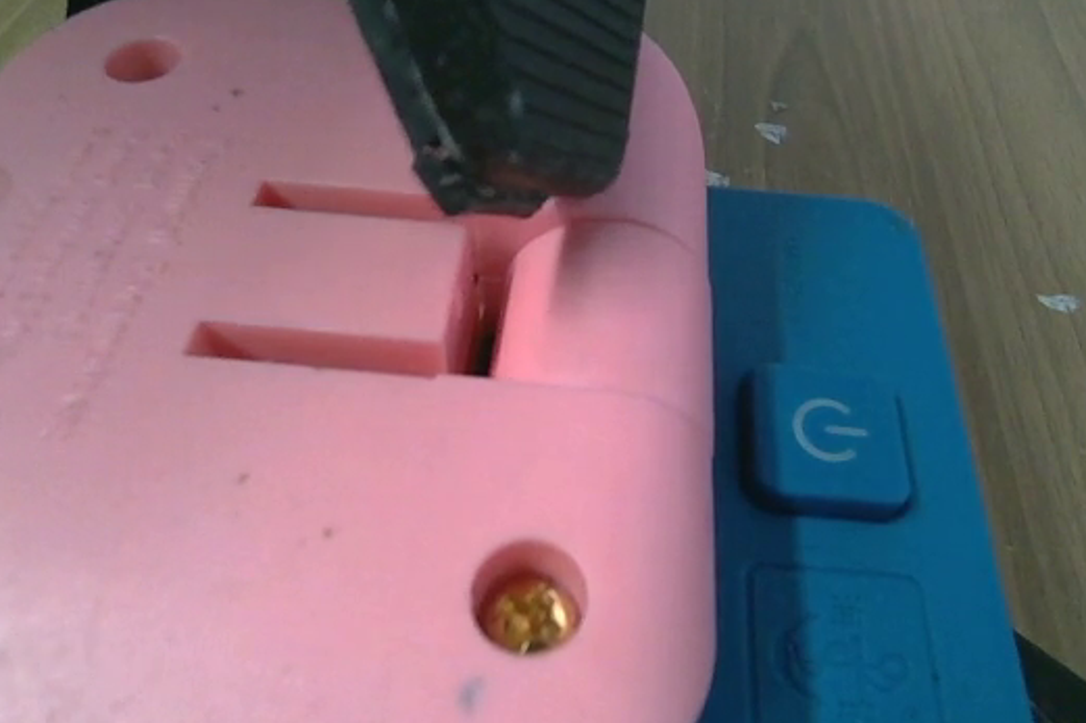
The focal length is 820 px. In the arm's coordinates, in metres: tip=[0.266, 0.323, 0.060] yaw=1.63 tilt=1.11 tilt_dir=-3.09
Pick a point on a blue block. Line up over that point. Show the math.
Blue block: pixel (866, 707)
Spot straight below the gripper: (578, 610)
Offset right in the picture ≈ 0.018 m
Offset up in the picture ≈ -0.020 m
Picture right, in the arm's axes = (cos(yaw), sin(yaw)) = (cos(1.63), sin(1.63)) = (-0.059, 0.998)
Picture up, in the arm's axes = (-sin(yaw), cos(yaw)) = (-0.998, -0.059)
Move = offset right × picture right + offset up × picture up = 0.018 × (-0.059, 0.998) + (-0.020) × (-0.998, -0.059) = (0.019, 0.019) m
New position = tip + move = (0.266, 0.323) + (0.019, 0.019) = (0.285, 0.342) m
Length of the move = √(0.019² + 0.019²) = 0.027 m
Lined up to begin with (within 0.02 m)? 0.027 ≥ 0.02, so no
